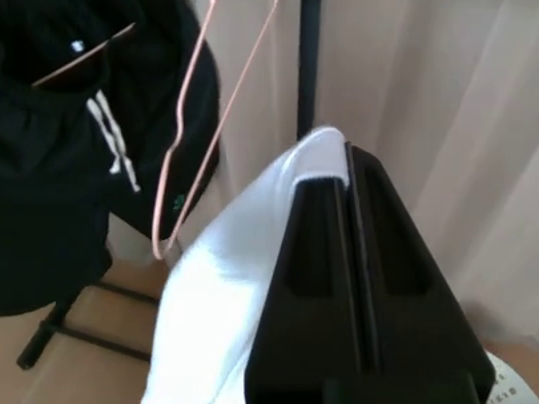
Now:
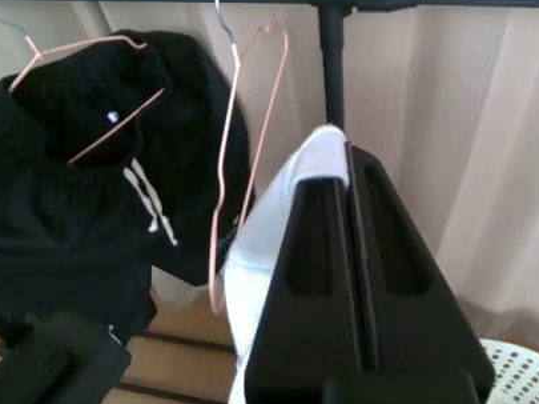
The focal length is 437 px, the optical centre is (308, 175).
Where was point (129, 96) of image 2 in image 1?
[97, 27]
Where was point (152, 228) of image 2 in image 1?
[113, 169]
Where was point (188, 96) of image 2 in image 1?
[163, 36]
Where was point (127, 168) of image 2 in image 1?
[91, 100]
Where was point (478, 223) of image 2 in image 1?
[445, 212]
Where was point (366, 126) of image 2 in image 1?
[346, 97]
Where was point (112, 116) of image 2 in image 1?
[77, 45]
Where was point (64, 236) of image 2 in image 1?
[12, 163]
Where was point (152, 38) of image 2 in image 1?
out of view
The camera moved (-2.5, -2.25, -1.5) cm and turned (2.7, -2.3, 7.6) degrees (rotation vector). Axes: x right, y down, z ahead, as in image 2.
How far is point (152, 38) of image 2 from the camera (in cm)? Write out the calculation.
Match in image 1: out of view, so can't triangulate
Depth ≈ 60.8 cm
